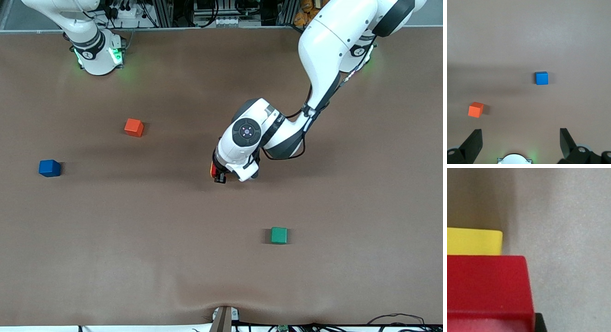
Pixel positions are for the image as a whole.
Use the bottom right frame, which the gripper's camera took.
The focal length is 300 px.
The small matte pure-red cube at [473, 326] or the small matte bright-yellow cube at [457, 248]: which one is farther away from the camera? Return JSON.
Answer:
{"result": "small matte bright-yellow cube"}
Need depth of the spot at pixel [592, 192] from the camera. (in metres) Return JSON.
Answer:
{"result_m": 0.200}
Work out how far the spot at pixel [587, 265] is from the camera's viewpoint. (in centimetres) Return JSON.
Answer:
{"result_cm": 22.6}
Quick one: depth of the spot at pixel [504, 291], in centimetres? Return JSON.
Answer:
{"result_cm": 13.2}
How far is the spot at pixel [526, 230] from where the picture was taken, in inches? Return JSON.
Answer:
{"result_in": 8.3}
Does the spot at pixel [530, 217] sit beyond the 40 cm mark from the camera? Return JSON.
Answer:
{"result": false}
